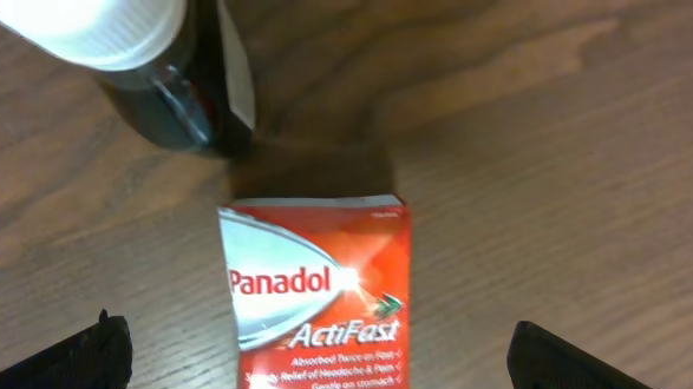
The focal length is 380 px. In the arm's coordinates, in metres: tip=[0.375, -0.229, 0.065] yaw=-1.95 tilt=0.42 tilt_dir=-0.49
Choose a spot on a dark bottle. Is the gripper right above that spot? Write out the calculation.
Dark bottle: pixel (187, 100)
Where the gripper would land: (313, 308)
Error right in the picture ≈ -0.033 m
Error up in the picture ≈ 0.062 m
Picture right, in the arm's axes = (cos(yaw), sin(yaw)) = (cos(-1.95), sin(-1.95)) = (-0.370, -0.929)
Picture up, in the arm's axes = (-sin(yaw), cos(yaw)) = (0.929, -0.370)
Move = error right × picture right + error up × picture up = -0.033 × (-0.370, -0.929) + 0.062 × (0.929, -0.370) = (0.070, 0.008) m
New position = tip + move = (0.375, -0.229) + (0.070, 0.008) = (0.445, -0.221) m
Length of the move = √(0.070² + 0.008²) = 0.070 m
Lined up (within 0.02 m)? 0.070 ≥ 0.02, so no
